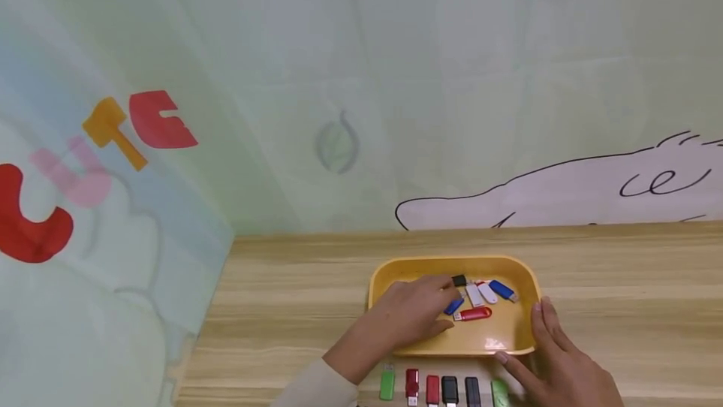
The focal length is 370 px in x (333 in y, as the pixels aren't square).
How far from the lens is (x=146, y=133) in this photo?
0.506 metres

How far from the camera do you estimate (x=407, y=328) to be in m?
0.425

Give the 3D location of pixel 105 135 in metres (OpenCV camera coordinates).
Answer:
(-0.300, -0.088, 0.445)

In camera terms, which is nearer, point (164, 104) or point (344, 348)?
point (344, 348)

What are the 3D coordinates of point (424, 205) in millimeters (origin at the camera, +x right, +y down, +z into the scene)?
(109, 4, 629)

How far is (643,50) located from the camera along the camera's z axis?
0.393 m

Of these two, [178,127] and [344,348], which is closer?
[344,348]

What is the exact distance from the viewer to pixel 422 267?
1.940 ft

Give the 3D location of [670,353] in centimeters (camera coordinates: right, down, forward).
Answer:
(42.4, 22.8, 48.0)

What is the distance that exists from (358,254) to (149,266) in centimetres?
32.1

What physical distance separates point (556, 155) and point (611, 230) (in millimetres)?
234

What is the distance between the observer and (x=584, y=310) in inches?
21.18

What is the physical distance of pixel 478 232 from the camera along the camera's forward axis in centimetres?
66.0

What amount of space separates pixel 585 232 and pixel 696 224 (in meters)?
0.183

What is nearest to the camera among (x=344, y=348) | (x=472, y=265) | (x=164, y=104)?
(x=344, y=348)

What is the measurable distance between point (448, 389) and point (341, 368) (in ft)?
0.643

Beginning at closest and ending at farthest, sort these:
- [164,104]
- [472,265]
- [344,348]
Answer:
[344,348]
[164,104]
[472,265]

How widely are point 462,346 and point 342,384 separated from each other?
1.278 ft

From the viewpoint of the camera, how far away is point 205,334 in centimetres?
59.4

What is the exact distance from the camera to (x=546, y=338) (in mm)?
443

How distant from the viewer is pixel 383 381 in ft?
1.674

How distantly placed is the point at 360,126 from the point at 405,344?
12.33 inches
